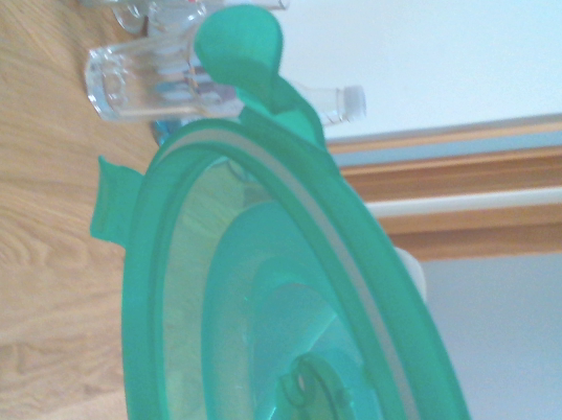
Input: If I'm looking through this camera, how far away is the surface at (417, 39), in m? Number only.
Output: 0.842
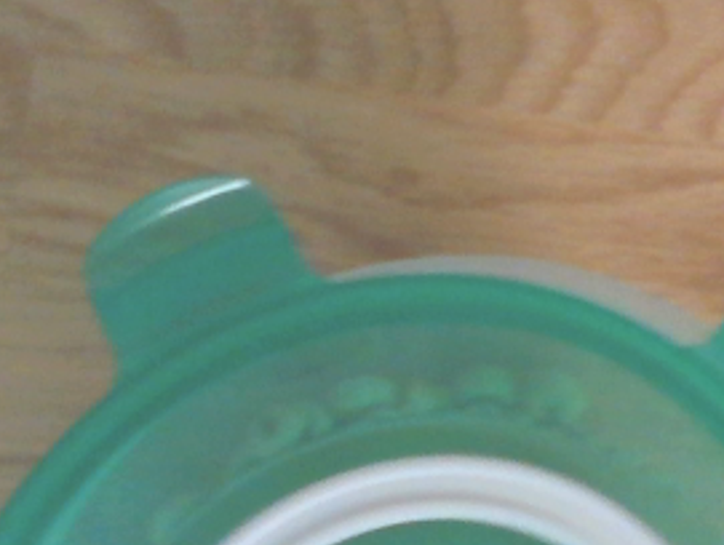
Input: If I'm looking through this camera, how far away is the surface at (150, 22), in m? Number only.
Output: 0.343
